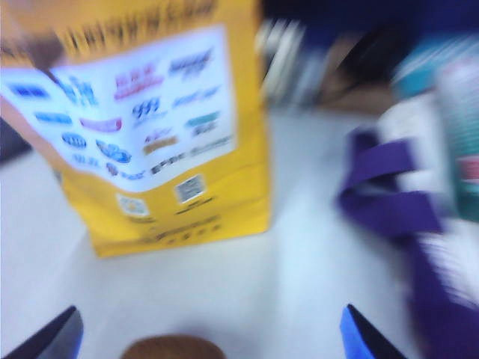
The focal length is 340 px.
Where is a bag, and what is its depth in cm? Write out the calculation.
Pixel: (150, 127)
Edge pixels: (14, 128), (265, 128)
Size in pixels = 265 - 14 = 251 px
Actual size ≈ 14.6 cm
Distance from the camera = focal length * actual size / size in pixels = 340 * 14.6 / 251 = 19.8 cm
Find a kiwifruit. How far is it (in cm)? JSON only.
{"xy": [174, 348], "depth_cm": 20.3}
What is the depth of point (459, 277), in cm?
22.0
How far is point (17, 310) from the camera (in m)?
0.267
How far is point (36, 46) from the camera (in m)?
0.139
